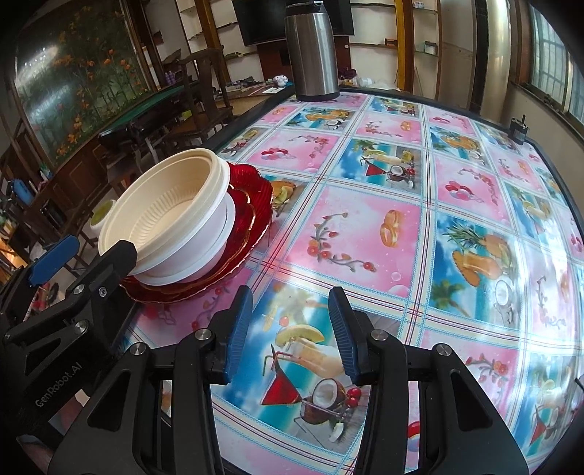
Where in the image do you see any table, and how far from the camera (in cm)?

(x=365, y=234), 23.0 centimetres

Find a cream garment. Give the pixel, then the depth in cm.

not found

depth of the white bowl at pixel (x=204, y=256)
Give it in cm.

17.7 centimetres

